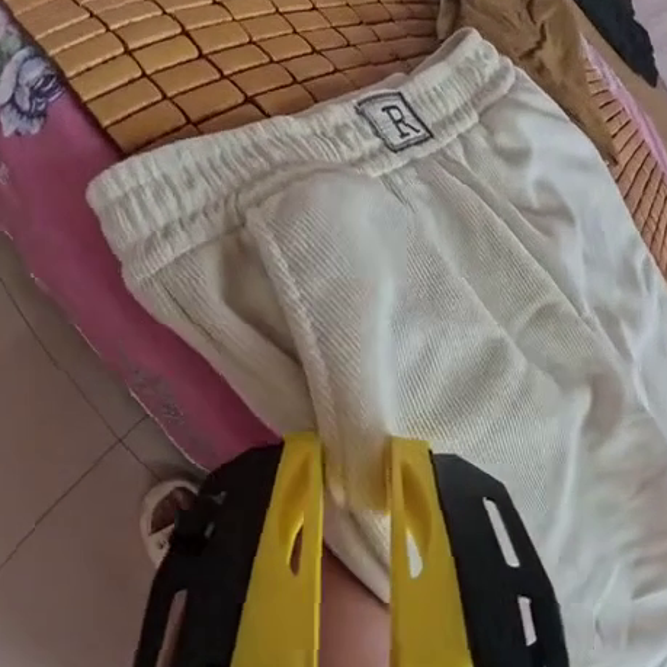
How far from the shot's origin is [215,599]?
6.3 centimetres

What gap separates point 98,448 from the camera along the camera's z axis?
0.576 m

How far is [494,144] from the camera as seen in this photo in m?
0.276

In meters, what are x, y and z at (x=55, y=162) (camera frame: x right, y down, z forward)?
(-0.158, -0.107, 0.200)

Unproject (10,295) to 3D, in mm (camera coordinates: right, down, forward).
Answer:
(-538, -94, 572)

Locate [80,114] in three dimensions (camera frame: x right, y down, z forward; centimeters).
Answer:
(-13.9, -12.9, 19.1)

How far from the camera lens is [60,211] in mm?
213

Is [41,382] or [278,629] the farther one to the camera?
[41,382]

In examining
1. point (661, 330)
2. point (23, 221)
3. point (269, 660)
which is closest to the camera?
point (269, 660)

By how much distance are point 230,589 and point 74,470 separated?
64.1cm

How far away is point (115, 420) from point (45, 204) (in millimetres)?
474

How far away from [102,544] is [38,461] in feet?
0.548

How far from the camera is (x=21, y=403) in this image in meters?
0.538

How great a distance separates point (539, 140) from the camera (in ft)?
0.964

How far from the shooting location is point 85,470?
1.824ft

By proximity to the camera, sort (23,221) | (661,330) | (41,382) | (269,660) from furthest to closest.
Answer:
(41,382), (661,330), (23,221), (269,660)

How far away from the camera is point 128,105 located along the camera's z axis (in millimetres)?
195

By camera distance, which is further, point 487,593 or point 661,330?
point 661,330

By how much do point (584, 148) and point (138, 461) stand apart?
72.2 cm

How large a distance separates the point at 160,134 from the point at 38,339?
1.825ft

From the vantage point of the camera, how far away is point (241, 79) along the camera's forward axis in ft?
0.752

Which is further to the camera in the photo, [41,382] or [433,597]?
[41,382]

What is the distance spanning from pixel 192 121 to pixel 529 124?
247mm
